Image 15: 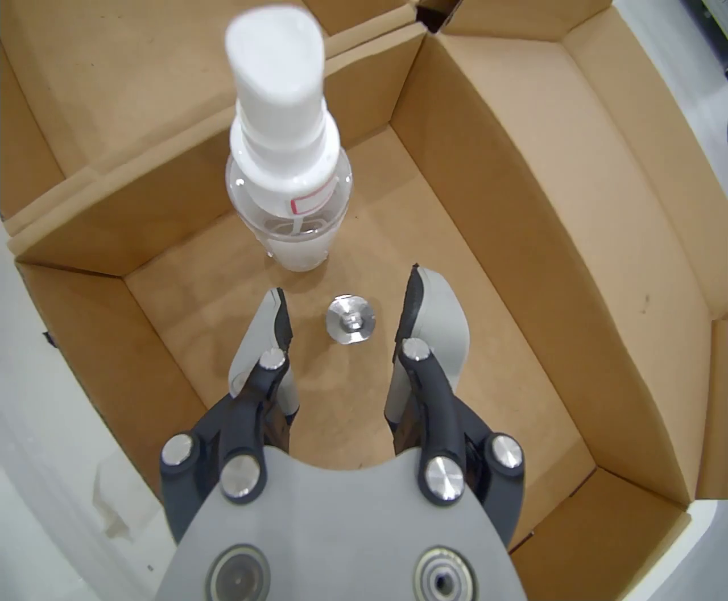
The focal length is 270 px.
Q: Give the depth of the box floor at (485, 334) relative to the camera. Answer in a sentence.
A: The depth is 191 mm.
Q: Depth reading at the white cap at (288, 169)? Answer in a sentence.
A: It's about 61 mm away.
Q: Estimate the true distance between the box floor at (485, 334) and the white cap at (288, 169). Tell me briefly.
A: approx 180 mm
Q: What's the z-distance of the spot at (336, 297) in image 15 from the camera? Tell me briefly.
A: Roughly 177 mm.
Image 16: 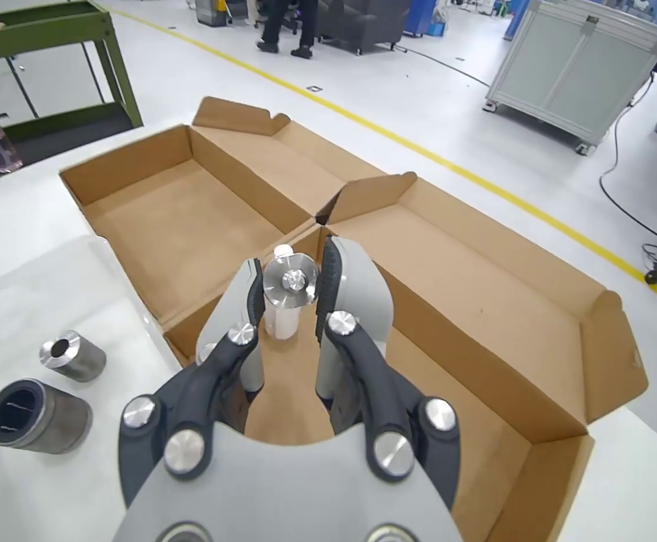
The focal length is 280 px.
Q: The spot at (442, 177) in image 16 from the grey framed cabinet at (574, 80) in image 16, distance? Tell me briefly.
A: ~1635 mm
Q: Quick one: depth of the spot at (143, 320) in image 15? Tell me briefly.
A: Estimated at 157 mm.
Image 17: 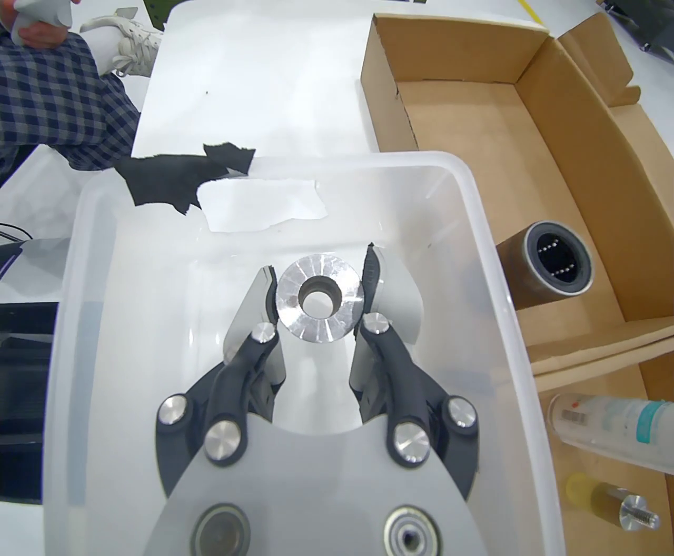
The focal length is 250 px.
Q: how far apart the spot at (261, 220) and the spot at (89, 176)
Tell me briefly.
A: About 1115 mm, straight-line.
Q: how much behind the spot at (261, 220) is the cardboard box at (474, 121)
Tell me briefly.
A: Just about 100 mm.
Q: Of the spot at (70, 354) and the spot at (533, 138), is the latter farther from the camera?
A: Yes.
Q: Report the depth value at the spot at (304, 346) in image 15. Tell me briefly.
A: Approximately 173 mm.
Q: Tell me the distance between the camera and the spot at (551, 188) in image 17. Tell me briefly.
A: About 248 mm.
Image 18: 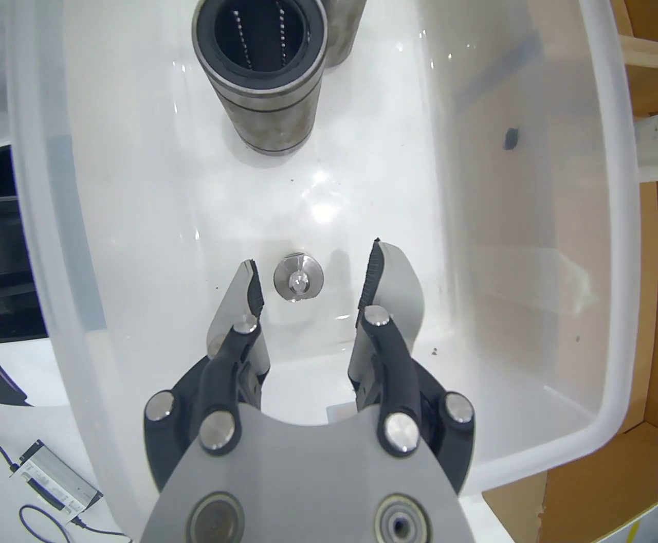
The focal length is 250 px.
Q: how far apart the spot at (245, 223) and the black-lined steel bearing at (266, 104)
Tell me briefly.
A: ~81 mm
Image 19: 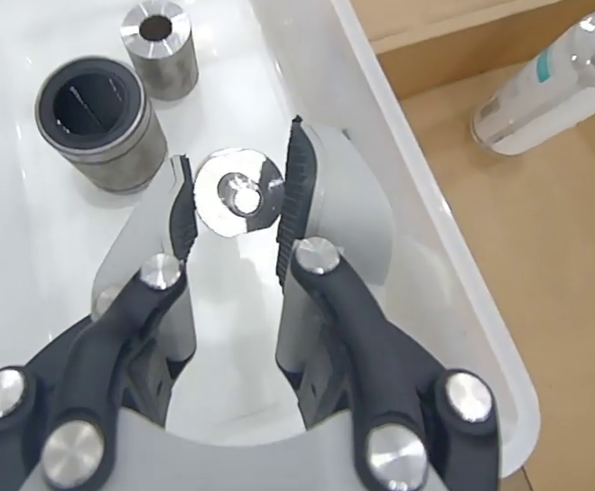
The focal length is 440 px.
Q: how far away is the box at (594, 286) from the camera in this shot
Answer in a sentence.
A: It's about 268 mm away.
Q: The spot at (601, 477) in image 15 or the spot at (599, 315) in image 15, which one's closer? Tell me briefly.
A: Closer: the spot at (599, 315) in image 15
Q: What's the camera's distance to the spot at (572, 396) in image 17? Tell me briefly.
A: Somewhere near 172 mm.
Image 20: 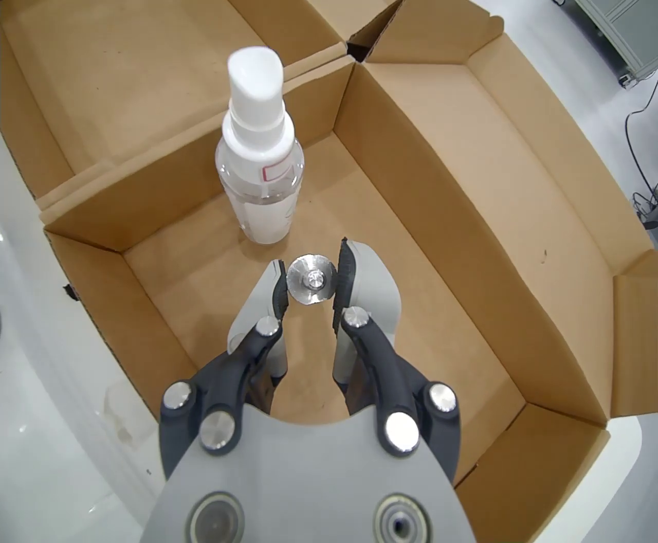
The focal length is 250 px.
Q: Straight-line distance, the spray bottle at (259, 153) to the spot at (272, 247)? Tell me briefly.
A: approx 114 mm
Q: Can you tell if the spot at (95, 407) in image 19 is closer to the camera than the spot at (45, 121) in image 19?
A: Yes.
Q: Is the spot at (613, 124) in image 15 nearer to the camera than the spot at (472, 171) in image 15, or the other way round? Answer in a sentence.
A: That would be the spot at (472, 171) in image 15.
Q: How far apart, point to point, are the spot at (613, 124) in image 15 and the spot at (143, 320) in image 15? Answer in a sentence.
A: They're about 402 mm apart.
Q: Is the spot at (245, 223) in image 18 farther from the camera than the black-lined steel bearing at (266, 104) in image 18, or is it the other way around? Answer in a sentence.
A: It's the spot at (245, 223) in image 18.
